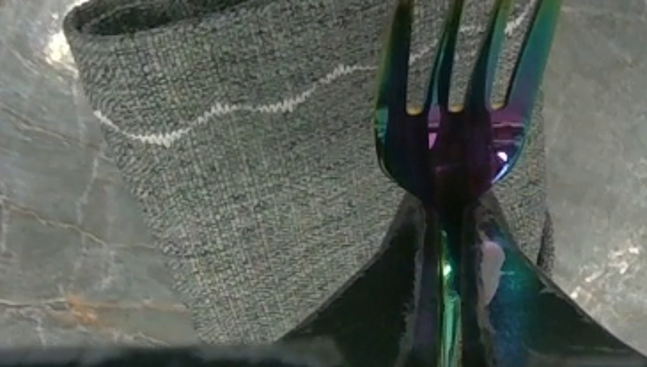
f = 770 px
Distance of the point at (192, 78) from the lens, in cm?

15.6

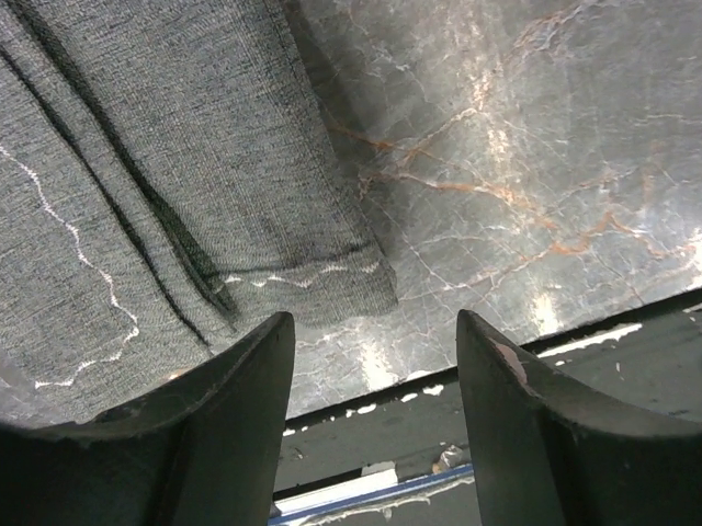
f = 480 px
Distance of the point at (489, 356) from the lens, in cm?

10.3

